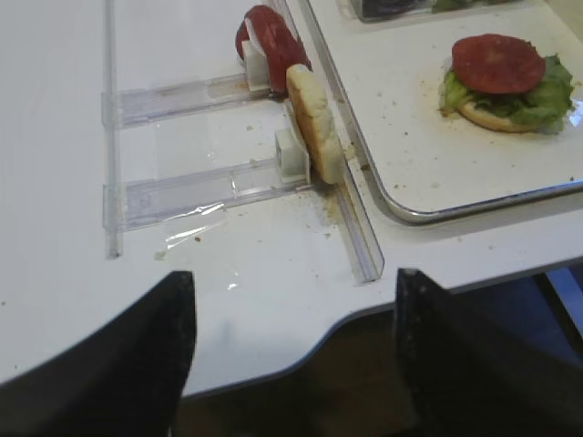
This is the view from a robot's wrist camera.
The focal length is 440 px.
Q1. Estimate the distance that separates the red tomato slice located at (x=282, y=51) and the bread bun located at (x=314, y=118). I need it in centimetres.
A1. 10.9

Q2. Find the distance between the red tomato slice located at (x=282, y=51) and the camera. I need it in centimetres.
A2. 35.5

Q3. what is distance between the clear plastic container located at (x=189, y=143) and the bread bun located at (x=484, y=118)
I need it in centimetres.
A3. 23.8

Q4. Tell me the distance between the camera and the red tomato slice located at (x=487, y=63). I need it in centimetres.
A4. 35.9

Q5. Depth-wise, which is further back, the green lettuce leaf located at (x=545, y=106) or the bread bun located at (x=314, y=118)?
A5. green lettuce leaf

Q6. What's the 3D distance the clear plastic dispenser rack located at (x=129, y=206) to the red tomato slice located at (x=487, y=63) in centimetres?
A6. 30.1

